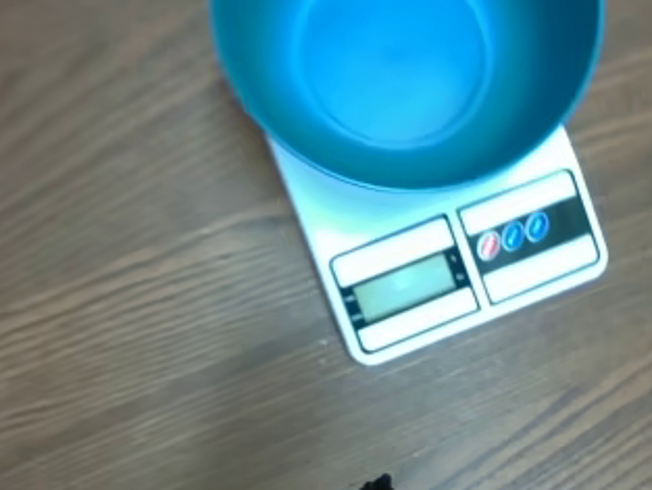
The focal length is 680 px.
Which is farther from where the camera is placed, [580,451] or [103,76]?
[103,76]

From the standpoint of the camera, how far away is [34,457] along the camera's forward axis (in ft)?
1.190

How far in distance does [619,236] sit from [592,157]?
0.048 m

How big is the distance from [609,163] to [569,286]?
0.077m

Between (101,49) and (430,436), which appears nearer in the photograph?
(430,436)

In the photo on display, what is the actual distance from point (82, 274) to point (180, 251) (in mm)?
53

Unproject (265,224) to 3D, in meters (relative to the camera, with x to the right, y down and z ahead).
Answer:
(-0.032, -0.011, 0.379)

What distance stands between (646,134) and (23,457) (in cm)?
39.0

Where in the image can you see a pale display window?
[403, 278]

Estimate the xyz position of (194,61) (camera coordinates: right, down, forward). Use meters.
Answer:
(-0.072, -0.101, 0.390)

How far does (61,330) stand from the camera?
1.217ft

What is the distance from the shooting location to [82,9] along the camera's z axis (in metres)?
0.393

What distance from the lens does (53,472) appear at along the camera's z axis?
1.187 feet

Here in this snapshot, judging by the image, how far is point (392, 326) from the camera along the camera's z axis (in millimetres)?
357

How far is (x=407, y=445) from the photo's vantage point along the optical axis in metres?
0.364

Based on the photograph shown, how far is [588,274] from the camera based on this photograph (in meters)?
0.363

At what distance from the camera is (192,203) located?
38.0 cm
